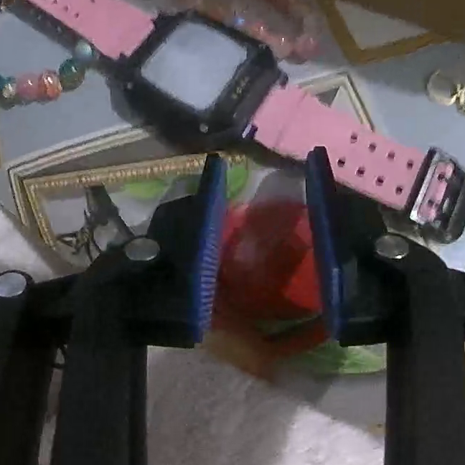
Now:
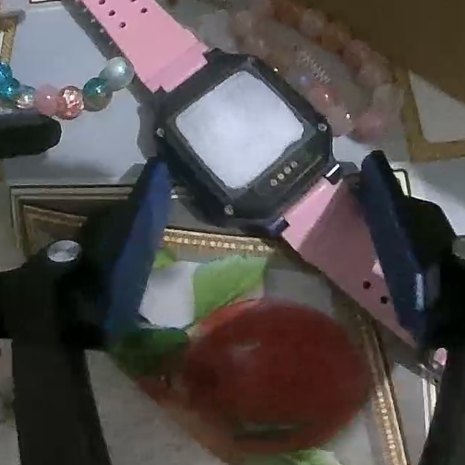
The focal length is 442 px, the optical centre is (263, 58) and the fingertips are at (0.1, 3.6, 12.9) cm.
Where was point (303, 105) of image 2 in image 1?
[244, 38]
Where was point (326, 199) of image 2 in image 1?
[284, 100]
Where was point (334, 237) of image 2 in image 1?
[298, 128]
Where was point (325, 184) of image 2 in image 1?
[278, 89]
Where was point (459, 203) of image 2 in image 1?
[402, 91]
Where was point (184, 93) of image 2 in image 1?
[142, 52]
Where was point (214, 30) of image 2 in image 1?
out of view
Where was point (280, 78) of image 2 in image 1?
[220, 23]
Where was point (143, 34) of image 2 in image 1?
[97, 18]
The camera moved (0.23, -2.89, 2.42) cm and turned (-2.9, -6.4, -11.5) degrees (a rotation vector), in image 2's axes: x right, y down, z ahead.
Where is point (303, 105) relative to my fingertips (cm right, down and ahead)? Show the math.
In image 1: (244, 38)
Lens distortion: small
With the camera's turn undone = (244, 38) rotated by (2.9, 6.4, 11.5) degrees = (300, 17)
Shift in y = 17 - 105 = -88 px
Pixels from centre = 17 - 58 = -41 px
Depth = (focal length · move down - pixels from centre · move ahead) / shift = (442 · (-2.89) - (-41) · 2.42) / (-88) = (-1277.38 - (-99.22)) / (-88) = -1178.16 / (-88) = 13.4 cm
Right of the camera = (x - centre x) · depth / focal length = (303 - 263) · 13.4 / 442 = 1.2 cm
Down from the camera = (y - centre y) · depth / focal length = (105 - 58) · 13.4 / 442 = 1.4 cm
From the fingertips = (right, down, depth) - fingertips = (1.2, 1.4, 13.4) - (0.1, 3.6, 12.9) = (1.1, -2.2, 0.5) cm
Between the fingers? no
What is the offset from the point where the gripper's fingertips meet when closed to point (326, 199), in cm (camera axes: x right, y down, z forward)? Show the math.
In image 1: (284, 100)
Lens distortion: small
With the camera's turn undone = (284, 100) rotated by (2.9, 6.4, 11.5) degrees = (327, 86)
Shift in y = 86 - 199 = -113 px
Pixels from centre = 86 - 58 = 28 px
Depth = (focal length · move down - pixels from centre · move ahead) / shift = (442 · (-2.89) - 28 · 2.42) / (-113) = (-1277.38 - 67.76) / (-113) = -1345.14 / (-113) = 11.9 cm
Right of the camera = (x - centre x) · depth / focal length = (326 - 263) · 11.9 / 442 = 1.7 cm
Down from the camera = (y - centre y) · depth / focal length = (199 - 58) · 11.9 / 442 = 3.8 cm
From the fingertips = (right, down, depth) - fingertips = (1.7, 3.8, 11.9) - (0.1, 3.6, 12.9) = (1.6, 0.2, -1.0) cm
Between the fingers? yes
